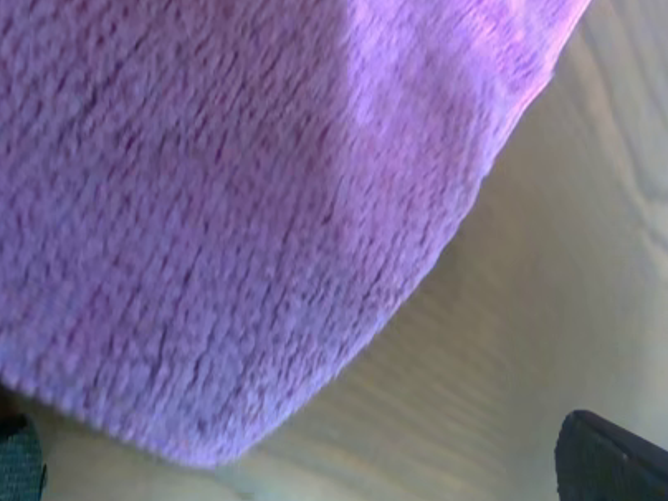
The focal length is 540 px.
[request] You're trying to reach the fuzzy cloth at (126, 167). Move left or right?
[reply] left
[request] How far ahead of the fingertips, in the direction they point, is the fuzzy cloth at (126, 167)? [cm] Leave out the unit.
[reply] 1.9
